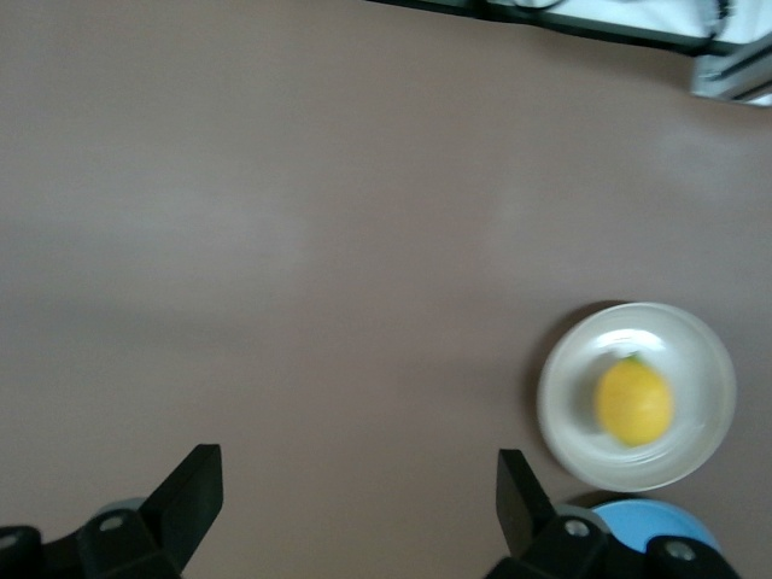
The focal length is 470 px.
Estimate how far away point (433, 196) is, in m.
0.480
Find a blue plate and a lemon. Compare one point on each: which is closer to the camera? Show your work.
Blue plate: at (659, 520), depth ≈ 49.3 cm
Lemon: at (633, 403), depth ≈ 43.5 cm
Compare the depths: 43.5 < 49.3
Closer: lemon
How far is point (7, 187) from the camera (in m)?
0.471
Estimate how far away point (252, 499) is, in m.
0.495
